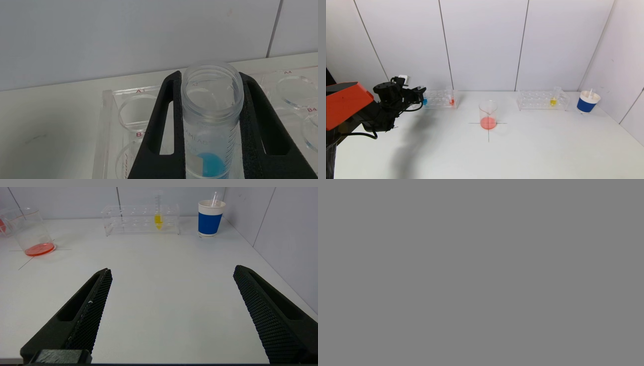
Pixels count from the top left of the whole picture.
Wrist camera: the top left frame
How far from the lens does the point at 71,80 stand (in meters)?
0.301

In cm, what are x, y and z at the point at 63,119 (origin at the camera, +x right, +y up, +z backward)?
(-10.2, -3.2, -27.7)

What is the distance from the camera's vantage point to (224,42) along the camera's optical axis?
273 mm

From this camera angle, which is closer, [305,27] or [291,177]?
[291,177]

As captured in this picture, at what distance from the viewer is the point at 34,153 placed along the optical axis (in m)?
0.252

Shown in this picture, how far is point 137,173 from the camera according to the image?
0.073 meters

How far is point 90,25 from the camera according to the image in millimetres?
248

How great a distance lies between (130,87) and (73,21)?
9.2 cm

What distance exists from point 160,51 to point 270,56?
14.0cm

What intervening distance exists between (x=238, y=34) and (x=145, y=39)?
104 millimetres

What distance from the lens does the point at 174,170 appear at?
7.3 centimetres

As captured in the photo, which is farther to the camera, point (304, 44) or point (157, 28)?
point (304, 44)

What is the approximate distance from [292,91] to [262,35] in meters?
0.072

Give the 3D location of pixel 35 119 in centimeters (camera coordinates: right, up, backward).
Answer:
(-13.0, -3.2, -27.5)

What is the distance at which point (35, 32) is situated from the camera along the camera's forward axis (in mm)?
251

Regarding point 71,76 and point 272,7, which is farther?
point 71,76

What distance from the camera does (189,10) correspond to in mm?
242
